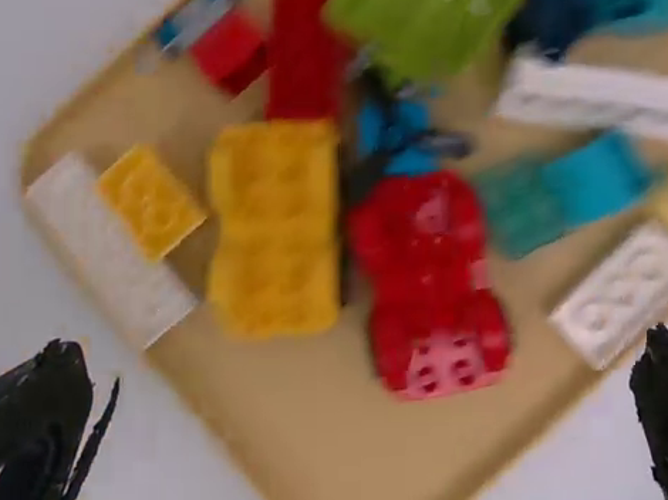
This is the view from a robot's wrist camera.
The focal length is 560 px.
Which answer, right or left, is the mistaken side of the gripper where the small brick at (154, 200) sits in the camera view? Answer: right
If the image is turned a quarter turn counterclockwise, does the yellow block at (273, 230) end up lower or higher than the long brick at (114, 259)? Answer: higher
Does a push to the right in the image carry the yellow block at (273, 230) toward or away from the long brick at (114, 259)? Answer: away from
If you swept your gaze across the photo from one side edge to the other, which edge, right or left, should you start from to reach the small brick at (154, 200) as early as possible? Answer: left
